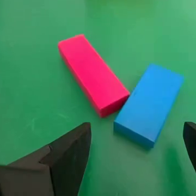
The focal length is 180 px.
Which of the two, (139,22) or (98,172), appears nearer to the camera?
(98,172)

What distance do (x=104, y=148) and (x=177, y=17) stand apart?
172 mm

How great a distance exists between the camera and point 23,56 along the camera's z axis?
0.566ft

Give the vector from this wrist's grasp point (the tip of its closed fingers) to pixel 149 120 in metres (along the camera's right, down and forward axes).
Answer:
(0.010, -0.005, 0.005)

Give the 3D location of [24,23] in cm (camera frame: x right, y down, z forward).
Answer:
(-7.7, -8.0, 19.9)

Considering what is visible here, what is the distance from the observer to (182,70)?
0.15 meters

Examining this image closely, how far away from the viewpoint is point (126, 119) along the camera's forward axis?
11.3cm

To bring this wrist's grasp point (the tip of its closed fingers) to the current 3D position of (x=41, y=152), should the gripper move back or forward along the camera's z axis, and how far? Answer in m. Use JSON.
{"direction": "back", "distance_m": 0.038}

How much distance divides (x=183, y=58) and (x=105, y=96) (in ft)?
0.30

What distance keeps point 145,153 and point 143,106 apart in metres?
0.03

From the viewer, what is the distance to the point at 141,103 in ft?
0.39

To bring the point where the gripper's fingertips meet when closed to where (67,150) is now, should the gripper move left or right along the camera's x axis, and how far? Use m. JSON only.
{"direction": "left", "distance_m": 0.036}

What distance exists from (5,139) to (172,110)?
0.12 metres

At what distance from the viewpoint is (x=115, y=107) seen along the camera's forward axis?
0.13 metres

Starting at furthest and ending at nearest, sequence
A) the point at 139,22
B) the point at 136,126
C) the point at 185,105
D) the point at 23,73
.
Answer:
the point at 139,22
the point at 23,73
the point at 185,105
the point at 136,126

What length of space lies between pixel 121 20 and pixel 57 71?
0.310ft

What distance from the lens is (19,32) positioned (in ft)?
0.63

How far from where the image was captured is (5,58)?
172 mm

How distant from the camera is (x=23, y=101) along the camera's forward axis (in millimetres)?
146

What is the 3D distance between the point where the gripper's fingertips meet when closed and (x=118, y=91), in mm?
32

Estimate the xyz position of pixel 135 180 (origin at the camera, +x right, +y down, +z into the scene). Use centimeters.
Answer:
(2.4, 5.2, 10.7)

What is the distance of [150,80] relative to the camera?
0.423 feet

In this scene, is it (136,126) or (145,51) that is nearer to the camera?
(136,126)

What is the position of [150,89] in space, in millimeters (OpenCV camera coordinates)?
(38, -6, 125)

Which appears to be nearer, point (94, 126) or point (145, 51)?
point (94, 126)

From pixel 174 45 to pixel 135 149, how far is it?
11.6 cm

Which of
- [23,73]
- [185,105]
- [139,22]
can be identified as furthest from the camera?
[139,22]
